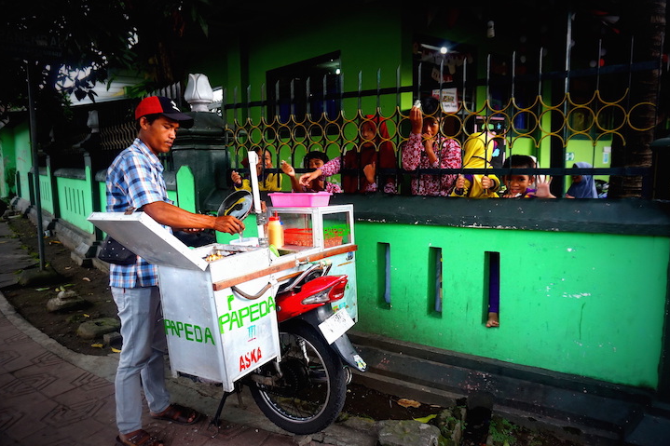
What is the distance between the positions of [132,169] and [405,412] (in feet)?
8.56

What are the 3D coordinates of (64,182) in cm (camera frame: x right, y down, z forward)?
(-639, -97, 1050)

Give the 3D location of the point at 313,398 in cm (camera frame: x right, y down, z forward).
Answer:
(-17, 142, 358)

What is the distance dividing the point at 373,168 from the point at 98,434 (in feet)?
9.83

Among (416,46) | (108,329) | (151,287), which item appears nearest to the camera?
(151,287)

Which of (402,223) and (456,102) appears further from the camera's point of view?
(456,102)

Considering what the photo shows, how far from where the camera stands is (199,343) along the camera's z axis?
2597mm

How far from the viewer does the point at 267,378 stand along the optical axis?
2974 mm

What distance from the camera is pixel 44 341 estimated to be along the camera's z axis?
189 inches

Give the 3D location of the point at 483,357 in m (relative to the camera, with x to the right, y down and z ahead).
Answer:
(1.17, 1.06, 3.47)

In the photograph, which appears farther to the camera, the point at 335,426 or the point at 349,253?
the point at 349,253

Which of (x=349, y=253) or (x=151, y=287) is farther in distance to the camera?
(x=349, y=253)

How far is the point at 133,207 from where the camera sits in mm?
2610

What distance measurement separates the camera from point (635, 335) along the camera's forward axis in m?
2.87

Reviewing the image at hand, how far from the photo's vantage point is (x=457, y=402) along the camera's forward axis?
3327 millimetres

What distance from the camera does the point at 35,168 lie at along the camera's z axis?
264 inches

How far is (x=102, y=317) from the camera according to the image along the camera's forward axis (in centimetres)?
570

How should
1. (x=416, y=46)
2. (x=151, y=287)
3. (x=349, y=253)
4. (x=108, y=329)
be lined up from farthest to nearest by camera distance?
(x=416, y=46)
(x=108, y=329)
(x=349, y=253)
(x=151, y=287)

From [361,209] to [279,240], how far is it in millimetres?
948

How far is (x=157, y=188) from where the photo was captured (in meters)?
2.76

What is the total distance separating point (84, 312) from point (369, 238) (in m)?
4.27

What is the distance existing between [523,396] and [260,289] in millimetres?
2048

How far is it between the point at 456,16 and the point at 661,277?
5.31 metres
